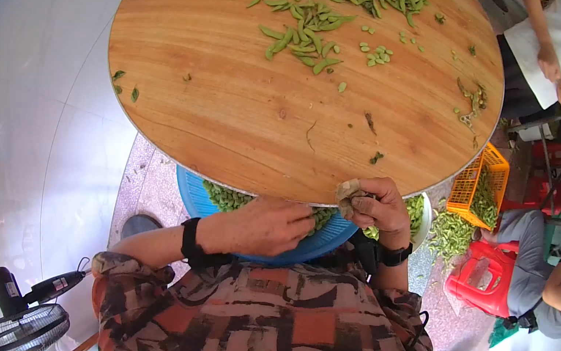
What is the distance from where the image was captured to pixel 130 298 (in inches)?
8.22

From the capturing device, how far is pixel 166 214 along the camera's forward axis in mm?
1112

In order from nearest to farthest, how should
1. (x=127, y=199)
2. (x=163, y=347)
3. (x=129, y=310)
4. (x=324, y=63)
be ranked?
1. (x=163, y=347)
2. (x=129, y=310)
3. (x=324, y=63)
4. (x=127, y=199)

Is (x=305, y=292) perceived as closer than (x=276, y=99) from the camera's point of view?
Yes

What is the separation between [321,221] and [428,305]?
1.282m

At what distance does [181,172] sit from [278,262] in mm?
254

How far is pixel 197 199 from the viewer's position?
42.8cm

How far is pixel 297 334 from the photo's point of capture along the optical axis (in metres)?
0.210

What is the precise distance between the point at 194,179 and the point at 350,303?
376mm

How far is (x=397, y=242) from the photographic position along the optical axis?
321mm

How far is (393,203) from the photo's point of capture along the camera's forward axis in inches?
11.25

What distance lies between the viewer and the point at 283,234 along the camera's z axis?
0.281 meters

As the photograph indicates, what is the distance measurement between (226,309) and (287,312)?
0.079 meters

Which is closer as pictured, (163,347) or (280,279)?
(163,347)

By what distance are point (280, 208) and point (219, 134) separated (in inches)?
6.36

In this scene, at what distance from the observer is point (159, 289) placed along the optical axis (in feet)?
0.873

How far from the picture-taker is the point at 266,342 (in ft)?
0.652

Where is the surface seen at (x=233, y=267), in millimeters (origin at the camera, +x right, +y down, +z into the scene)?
(-75, 144, 328)

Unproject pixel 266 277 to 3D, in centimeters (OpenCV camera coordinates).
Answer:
(-2.0, 14.5, 29.6)

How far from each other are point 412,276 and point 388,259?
3.377 feet

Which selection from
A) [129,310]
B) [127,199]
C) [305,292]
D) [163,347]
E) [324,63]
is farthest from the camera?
[127,199]

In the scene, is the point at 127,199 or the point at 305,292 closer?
the point at 305,292

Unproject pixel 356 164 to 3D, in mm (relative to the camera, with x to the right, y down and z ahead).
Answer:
(123, -18, 349)
